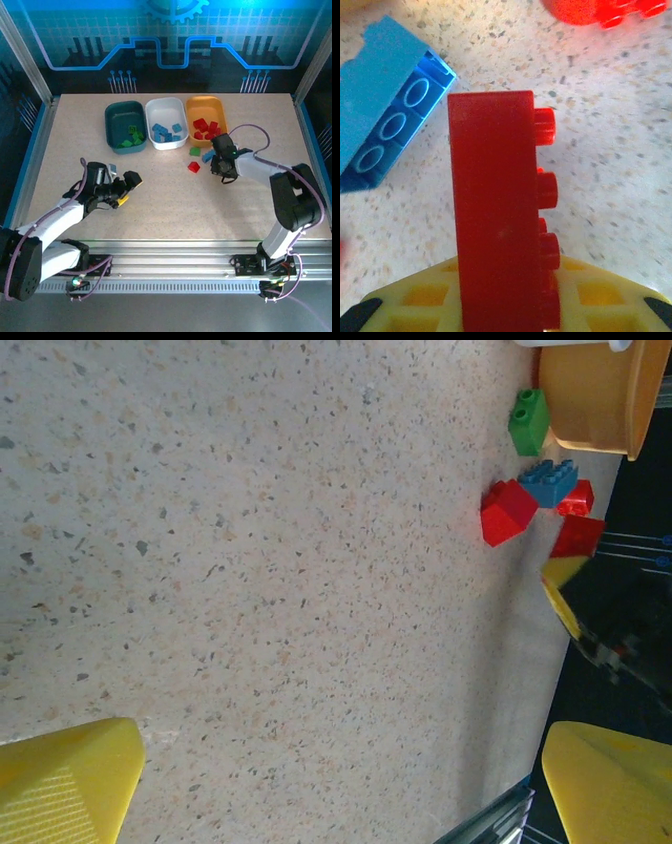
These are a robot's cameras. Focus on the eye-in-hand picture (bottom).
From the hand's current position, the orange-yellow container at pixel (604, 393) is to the right.
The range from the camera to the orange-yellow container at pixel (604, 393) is 28.0 cm.
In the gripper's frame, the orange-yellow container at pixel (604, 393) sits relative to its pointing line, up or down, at 6.8 cm up.
